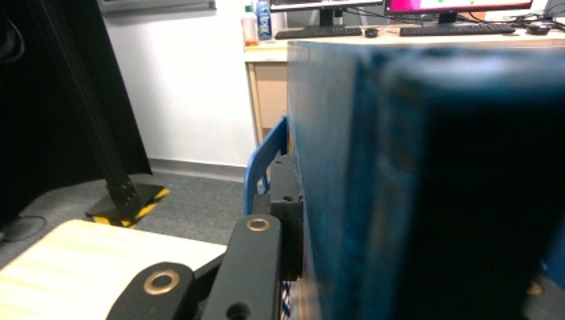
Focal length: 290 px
Comparing how far the surface at (96,288) and the surface at (23,74) are from the camera, the farther is the surface at (23,74).
The estimated depth of the surface at (268,238) from the camera is 0.07 m.
In camera coordinates, the surface at (65,243) has a depth of 0.52 m.
